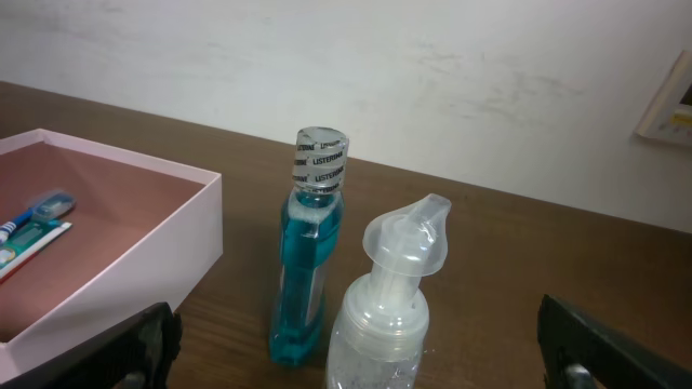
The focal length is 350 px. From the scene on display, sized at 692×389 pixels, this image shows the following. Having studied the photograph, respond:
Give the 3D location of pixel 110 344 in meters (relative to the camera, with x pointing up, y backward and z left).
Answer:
(-0.031, -0.071, 0.047)

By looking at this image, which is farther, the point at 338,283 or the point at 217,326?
the point at 338,283

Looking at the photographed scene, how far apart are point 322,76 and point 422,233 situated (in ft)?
1.544

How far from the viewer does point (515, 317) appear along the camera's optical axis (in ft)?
1.143

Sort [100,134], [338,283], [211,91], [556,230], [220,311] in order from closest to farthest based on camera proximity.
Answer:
[220,311], [338,283], [556,230], [100,134], [211,91]

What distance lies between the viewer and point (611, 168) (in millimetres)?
553

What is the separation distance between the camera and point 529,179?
0.587 metres

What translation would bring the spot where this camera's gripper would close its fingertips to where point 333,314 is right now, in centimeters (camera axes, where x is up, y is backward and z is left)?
(-7.5, -22.2, 0.8)

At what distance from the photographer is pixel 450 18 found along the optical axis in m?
0.499

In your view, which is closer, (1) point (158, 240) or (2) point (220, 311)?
(1) point (158, 240)

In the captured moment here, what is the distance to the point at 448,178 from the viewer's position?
613mm

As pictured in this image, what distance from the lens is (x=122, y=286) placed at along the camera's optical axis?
0.704 ft

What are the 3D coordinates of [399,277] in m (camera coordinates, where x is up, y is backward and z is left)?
(-0.036, -0.152, -0.025)

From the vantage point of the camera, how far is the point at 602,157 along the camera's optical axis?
21.59 inches

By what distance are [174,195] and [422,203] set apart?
0.850ft

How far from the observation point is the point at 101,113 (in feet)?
2.038

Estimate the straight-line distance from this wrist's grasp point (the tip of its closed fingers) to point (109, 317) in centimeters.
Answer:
18.5

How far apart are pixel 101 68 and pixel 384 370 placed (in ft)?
2.405

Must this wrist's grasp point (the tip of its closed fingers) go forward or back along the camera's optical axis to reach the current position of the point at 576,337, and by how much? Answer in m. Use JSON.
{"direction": "back", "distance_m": 0.017}

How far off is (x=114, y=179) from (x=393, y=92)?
404 millimetres

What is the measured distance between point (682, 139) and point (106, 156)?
0.742 meters

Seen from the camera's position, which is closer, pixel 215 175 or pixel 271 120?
pixel 215 175

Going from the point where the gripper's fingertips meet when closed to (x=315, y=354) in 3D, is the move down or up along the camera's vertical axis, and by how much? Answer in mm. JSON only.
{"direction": "down", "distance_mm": 93}

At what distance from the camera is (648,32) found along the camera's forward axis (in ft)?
1.523

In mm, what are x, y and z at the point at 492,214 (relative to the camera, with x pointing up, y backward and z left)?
(-32, -527, -225)

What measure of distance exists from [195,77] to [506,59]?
0.508 meters

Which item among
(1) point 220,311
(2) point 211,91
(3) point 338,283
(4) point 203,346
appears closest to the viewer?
(4) point 203,346
